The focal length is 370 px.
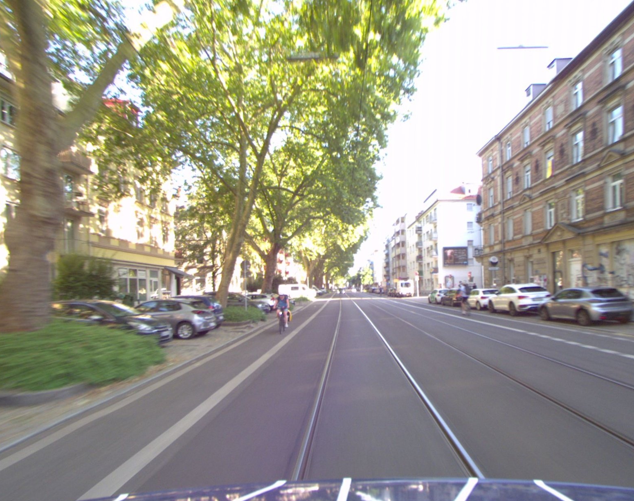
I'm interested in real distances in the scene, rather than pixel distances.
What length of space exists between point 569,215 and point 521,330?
1510 cm

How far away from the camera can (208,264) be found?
5348 cm

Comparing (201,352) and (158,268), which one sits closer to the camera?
(201,352)

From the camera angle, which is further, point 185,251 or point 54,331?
point 185,251

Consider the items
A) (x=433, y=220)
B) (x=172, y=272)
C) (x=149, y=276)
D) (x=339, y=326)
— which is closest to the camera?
(x=339, y=326)

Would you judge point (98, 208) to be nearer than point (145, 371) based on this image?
No

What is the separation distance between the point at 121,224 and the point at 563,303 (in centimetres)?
3023

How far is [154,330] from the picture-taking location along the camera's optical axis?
10.8 metres

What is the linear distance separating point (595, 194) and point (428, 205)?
46.0 m

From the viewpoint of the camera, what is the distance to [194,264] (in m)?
53.6

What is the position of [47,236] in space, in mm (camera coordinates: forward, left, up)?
(8052, 5358, 205)

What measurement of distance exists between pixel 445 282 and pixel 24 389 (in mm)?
53406

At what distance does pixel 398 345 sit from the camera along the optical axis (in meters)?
10.1

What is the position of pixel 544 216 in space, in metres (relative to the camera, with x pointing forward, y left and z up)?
(26.51, -16.84, 2.44)

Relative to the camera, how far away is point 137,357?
8.18 metres

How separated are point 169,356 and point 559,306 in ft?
47.6

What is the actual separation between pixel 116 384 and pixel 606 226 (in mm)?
24228

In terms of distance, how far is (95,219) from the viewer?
27.7 meters

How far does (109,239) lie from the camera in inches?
1146

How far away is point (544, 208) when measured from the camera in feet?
87.5

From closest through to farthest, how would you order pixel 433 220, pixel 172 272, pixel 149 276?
pixel 149 276, pixel 172 272, pixel 433 220

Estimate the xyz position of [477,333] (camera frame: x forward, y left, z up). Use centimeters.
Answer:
(1223, -559, -289)

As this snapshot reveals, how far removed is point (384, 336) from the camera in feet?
39.7
